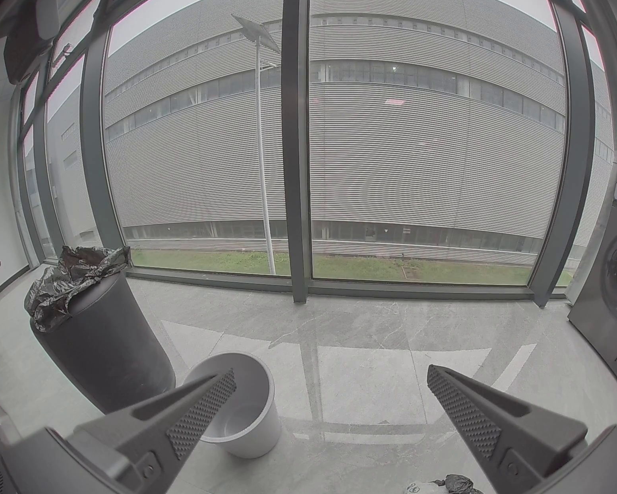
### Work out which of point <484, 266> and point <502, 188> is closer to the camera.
Point <502, 188>

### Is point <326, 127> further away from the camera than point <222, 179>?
No

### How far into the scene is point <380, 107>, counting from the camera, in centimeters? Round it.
73 centimeters

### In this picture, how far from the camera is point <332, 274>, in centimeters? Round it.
110 centimeters

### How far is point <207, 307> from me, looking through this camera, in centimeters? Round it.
102 centimeters

